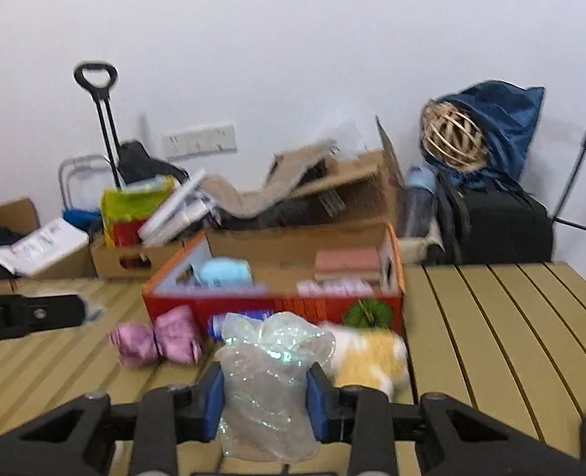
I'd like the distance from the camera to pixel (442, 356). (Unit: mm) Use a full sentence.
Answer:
The z-distance from the camera to pixel (442, 356) is 391 mm.
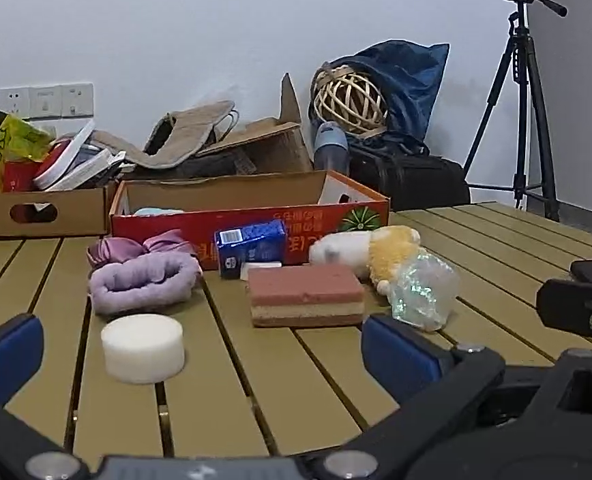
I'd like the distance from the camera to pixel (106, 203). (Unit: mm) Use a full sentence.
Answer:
The z-distance from the camera to pixel (106, 203) is 705 mm.
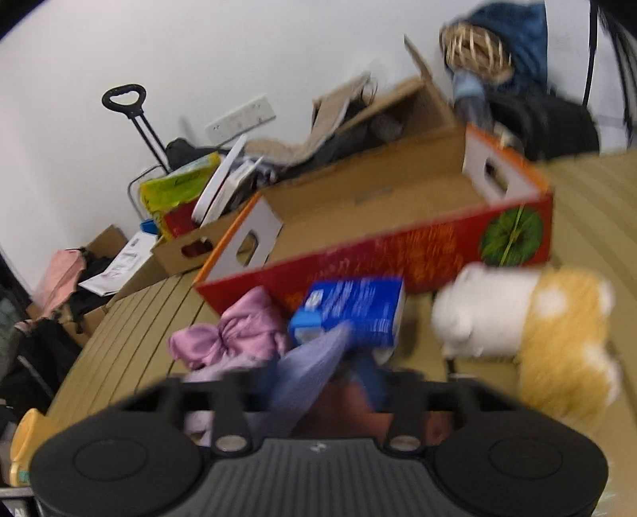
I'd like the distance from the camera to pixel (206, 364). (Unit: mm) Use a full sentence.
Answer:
The z-distance from the camera to pixel (206, 364) is 233 mm.
